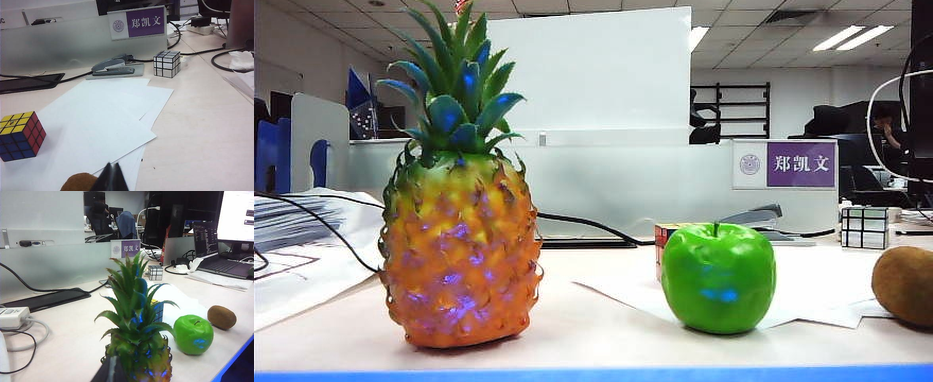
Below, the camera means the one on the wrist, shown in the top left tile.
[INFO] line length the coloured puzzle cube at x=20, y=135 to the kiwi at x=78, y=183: 147 millimetres
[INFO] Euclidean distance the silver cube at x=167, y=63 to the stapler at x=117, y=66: 153 millimetres
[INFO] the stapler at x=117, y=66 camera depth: 555 millimetres
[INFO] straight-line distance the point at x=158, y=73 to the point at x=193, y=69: 106 millimetres
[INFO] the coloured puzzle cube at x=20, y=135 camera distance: 287 millimetres
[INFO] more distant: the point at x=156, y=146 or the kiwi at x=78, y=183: the point at x=156, y=146
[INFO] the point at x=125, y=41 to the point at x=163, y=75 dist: 197 millimetres
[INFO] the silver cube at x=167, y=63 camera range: 488 millimetres
